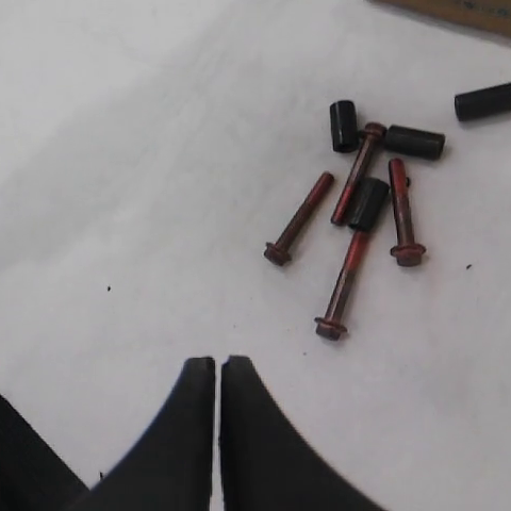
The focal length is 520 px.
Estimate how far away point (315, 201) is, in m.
0.357
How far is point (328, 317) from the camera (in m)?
0.324
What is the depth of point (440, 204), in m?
0.329
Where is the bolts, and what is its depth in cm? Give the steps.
Pixel: (299, 219)
Edge pixels: (272, 263), (321, 173)
Size in the image = sqrt((321 - 272)^2 + (263 - 173)^2) = 102 px
Physical size ≈ 7.1 cm
Distance from the camera = focal length * physical size / size in the image = 520 * 7.1 / 102 = 36.2 cm
